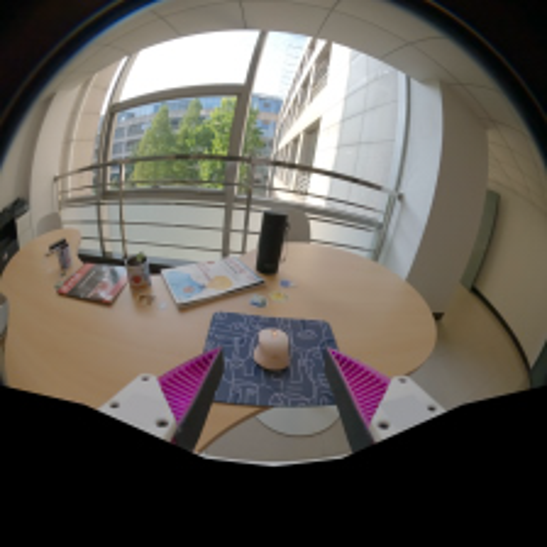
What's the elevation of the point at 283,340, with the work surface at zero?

5.6 centimeters

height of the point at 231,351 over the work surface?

0.0 centimeters

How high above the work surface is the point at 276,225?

17.2 centimeters

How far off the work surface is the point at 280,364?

2.5 centimeters

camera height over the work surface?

36.6 centimeters

